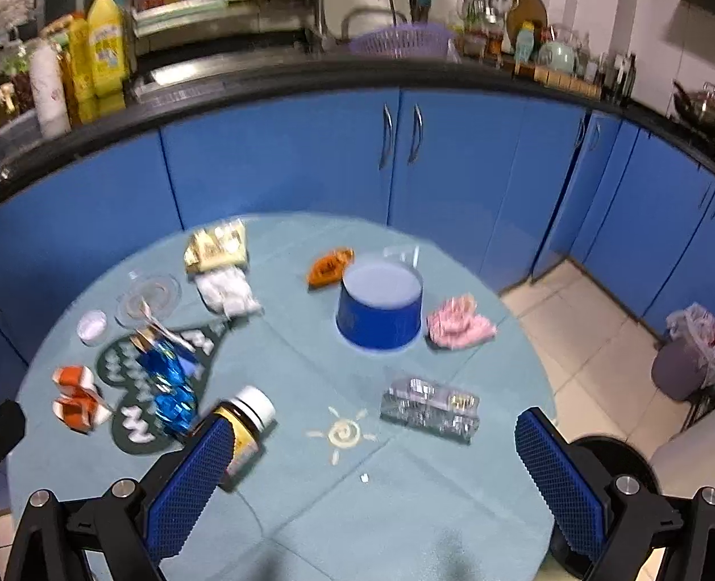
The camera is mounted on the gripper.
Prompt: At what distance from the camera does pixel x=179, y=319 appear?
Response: 32.7 cm

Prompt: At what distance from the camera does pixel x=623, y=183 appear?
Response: 104.5 cm

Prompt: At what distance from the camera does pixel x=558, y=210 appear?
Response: 105.4 cm

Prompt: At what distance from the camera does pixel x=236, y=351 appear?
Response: 30.2 cm

